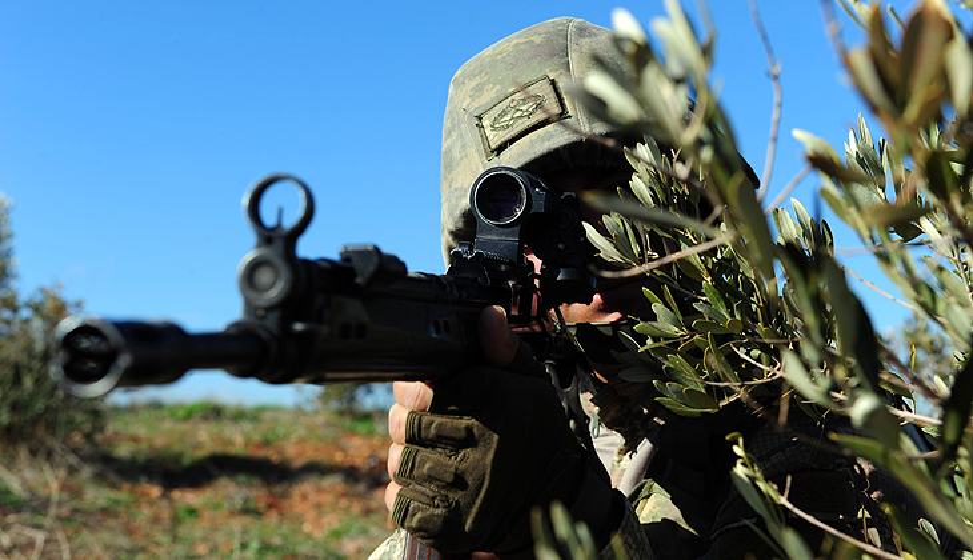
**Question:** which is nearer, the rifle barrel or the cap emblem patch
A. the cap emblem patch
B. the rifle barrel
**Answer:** B

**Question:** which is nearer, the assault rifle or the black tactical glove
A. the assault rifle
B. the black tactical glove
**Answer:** A

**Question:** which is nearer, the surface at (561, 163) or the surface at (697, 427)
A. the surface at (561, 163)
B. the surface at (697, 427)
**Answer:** B

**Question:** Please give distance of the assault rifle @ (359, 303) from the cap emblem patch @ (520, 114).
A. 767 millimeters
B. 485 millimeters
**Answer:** B

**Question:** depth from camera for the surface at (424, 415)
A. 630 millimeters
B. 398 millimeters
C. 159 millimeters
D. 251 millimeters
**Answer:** A

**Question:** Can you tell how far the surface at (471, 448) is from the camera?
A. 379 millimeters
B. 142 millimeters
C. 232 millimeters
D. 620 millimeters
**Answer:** D

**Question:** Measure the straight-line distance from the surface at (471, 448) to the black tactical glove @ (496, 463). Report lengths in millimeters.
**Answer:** 17 millimeters

